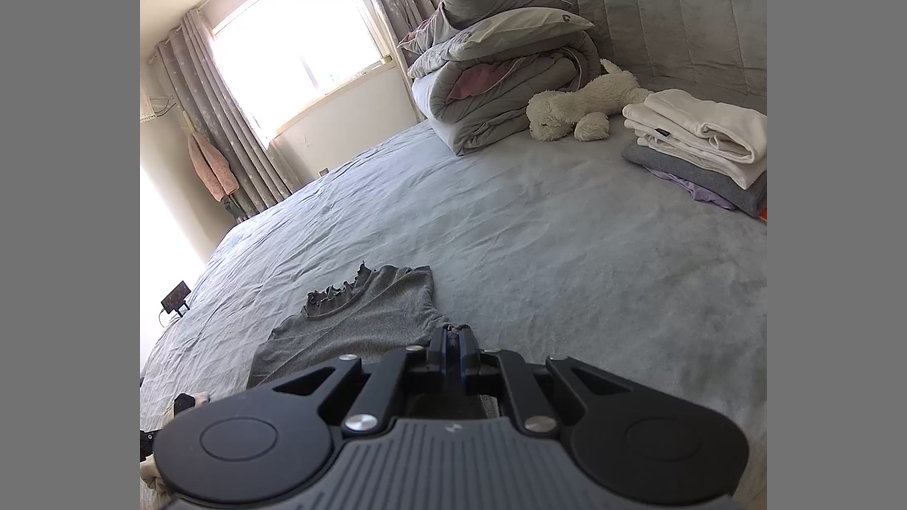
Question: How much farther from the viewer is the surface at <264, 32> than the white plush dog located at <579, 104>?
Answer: 1.22 m.

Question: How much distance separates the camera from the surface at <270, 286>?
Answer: 0.66 m.

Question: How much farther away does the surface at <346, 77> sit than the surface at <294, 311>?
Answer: 1.76 m.

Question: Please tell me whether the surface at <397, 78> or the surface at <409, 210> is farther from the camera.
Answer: The surface at <397, 78>.

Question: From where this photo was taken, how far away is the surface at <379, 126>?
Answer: 2.45 m.

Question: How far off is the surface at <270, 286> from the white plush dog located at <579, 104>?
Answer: 0.83 m.

